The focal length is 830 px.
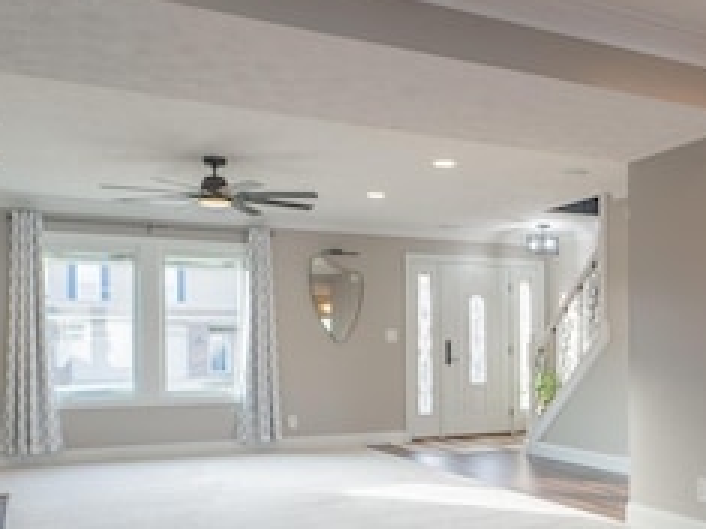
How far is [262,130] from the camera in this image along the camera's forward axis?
5.63 meters

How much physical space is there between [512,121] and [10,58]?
215cm

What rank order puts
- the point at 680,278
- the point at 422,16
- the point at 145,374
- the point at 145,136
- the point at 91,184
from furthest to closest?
1. the point at 145,374
2. the point at 91,184
3. the point at 145,136
4. the point at 680,278
5. the point at 422,16

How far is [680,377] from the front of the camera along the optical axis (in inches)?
171

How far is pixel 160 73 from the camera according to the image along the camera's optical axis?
3743 mm

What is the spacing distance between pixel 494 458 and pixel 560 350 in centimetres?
174

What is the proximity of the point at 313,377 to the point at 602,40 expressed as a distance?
20.6ft

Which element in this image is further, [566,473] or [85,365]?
[85,365]

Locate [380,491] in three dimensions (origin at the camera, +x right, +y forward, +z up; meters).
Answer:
(0.22, 6.16, -1.70)

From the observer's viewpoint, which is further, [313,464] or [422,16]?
[313,464]

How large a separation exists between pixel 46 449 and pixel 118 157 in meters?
3.27

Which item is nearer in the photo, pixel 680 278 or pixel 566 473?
pixel 680 278

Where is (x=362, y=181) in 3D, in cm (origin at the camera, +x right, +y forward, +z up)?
(13, 715, 67)

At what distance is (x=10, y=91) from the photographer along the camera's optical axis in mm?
4971

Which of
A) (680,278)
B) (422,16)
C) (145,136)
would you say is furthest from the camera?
(145,136)

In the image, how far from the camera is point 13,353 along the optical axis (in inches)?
326

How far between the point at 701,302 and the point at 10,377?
21.0 feet

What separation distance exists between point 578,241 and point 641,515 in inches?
231

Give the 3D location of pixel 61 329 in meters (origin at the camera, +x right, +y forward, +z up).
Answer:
(-2.73, 8.76, -0.67)

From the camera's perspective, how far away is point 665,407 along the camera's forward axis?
444 centimetres

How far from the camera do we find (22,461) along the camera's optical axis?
8.27 meters

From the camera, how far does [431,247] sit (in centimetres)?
990

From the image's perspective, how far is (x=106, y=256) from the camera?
8.95 m
